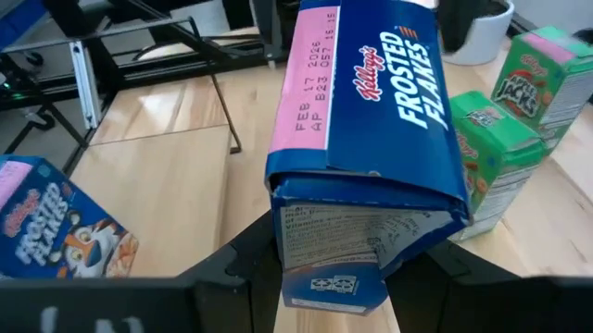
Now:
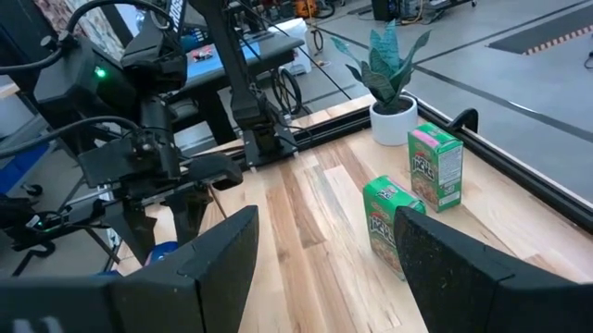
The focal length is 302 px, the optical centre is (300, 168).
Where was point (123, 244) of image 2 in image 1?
[101, 128]
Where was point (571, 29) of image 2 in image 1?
out of view
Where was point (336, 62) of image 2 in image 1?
out of view
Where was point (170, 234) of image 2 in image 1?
[158, 126]
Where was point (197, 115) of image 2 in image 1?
out of view
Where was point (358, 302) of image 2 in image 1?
hidden
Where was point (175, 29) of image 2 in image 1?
out of view
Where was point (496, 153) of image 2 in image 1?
out of view
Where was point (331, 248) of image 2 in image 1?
hidden
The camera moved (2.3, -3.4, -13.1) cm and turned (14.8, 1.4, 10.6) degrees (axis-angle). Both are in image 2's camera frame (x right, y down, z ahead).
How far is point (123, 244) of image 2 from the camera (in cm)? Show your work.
In image 1: (101, 128)
Lens distortion: small
Without the rotation = (101, 128) rotated by (-14.8, -1.4, -10.6) degrees = (90, 245)
Disparity in x = 90 − 123 = -33 px
Pixels from centre = 90 − 300 = -210 px
Depth = (focal length × move right − pixels from centre × move ahead) ÷ disparity = (302 × 2.3 − (-210) × (-13.1)) ÷ (-33) = (694.6 − 2751) ÷ (-33) = -2056.4 ÷ (-33) = 62.3 cm
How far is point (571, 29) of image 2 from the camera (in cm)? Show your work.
In image 1: out of view, so can't triangulate
Depth by eye ≈ 312.4 cm
